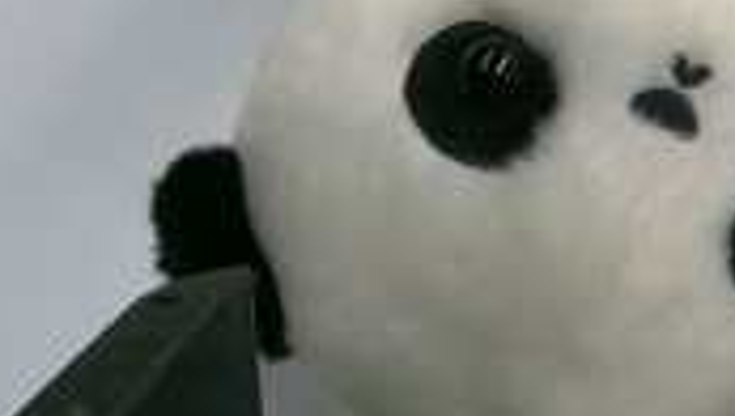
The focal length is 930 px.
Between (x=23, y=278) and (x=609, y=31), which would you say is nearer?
(x=609, y=31)

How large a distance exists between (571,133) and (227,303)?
56 mm

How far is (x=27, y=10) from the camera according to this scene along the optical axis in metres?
0.290

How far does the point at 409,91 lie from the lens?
14.0 cm

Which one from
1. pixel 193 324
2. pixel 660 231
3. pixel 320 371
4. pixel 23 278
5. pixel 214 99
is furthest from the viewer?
pixel 214 99

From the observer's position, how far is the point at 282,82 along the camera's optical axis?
15.6 cm

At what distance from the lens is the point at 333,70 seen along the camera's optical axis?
0.149 meters

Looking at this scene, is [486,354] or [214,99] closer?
[486,354]

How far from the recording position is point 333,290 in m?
0.143

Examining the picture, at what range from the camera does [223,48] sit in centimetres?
27.8

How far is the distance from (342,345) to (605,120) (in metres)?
0.053

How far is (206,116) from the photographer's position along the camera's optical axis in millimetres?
266

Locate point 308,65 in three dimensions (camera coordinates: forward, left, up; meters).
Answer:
(0.153, 0.009, 0.023)

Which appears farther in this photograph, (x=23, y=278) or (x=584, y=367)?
(x=23, y=278)

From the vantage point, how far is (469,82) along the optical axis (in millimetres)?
135

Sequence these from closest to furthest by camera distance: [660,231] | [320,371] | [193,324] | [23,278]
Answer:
[193,324] < [660,231] < [320,371] < [23,278]

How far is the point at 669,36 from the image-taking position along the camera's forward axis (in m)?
0.124

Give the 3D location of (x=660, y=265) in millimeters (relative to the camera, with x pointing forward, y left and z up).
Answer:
(120, -40, -8)

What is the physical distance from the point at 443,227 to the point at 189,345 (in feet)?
0.176

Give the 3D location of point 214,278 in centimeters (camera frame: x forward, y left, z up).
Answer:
(10.0, 1.6, -0.7)

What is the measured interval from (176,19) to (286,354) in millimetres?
158

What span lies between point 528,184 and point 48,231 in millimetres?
162
